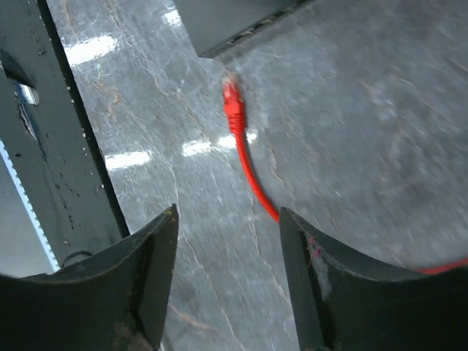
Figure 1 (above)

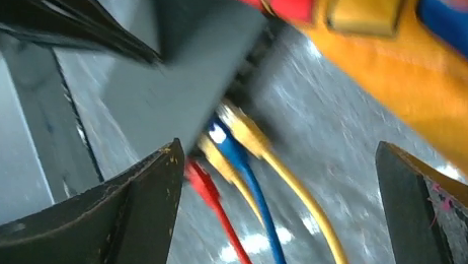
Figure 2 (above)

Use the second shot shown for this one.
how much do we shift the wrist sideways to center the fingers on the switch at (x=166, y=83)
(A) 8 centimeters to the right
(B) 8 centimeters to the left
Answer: B
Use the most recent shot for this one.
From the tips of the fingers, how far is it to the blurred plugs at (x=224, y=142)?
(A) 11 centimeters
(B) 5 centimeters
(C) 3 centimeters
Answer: A
